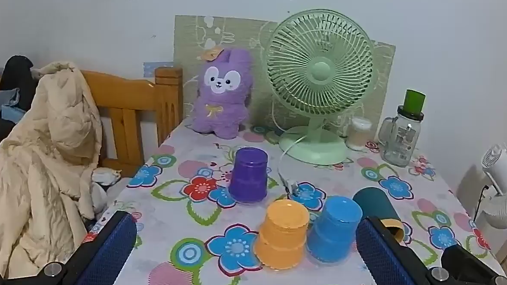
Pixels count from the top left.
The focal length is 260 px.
If fog creeps into the image from the bottom edge, which of the purple plush toy or the purple cup @ (247, 187) is swallowed first?

The purple cup.

Relative to the purple cup @ (247, 187), does the purple plush toy belong to the foreground or the background of the shot?

The background.

Is it true that the blue cup @ (331, 236) is anywhere but the left half of the image?

Yes.

To make the purple cup @ (247, 187) as far from the camera as the purple plush toy, which way would the purple cup @ (247, 187) need to move, toward the camera or away from the camera?

Away from the camera.

If the purple plush toy were laid flat and centered on top of the purple cup @ (247, 187), would it overhang the edges?

Yes.

From one position equally far from both, which of the purple cup @ (247, 187) or the purple plush toy would only fit entirely in the frame at a wider zoom?

The purple plush toy.

